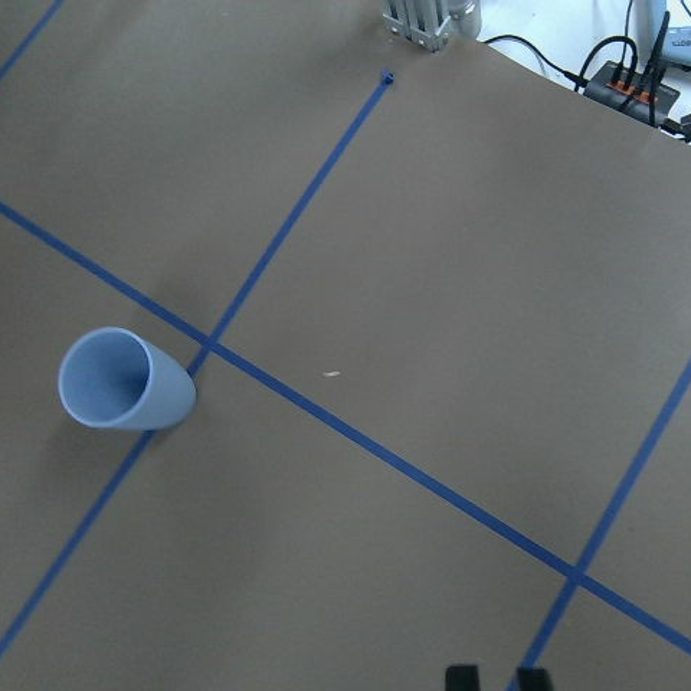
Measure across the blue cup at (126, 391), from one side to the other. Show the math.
Real size ≈ 8.1 cm
Edges: (126, 330), (126, 429)
Size in pixels = 429 − 330 = 99 px
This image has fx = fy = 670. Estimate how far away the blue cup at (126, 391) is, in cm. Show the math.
Distance from the camera = focal length × real size ÷ size in pixels = 670 × 8.1 ÷ 99 = 54.8 cm
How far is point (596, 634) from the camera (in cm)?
53.7
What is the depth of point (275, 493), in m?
0.594
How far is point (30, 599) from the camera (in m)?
0.593
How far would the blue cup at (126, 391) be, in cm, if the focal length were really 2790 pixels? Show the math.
Distance from the camera = focal length × real size ÷ size in pixels = 2790 × 8.1 ÷ 99 = 228.3 cm
